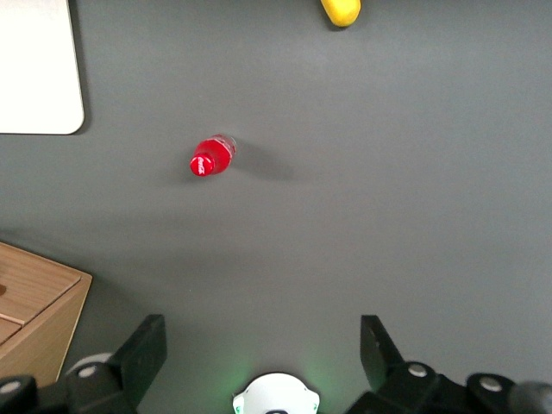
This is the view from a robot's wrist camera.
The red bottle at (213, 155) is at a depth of 16.7 inches.
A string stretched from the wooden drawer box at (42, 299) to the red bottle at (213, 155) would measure 14.9 inches.
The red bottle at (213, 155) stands 7.4 inches high.
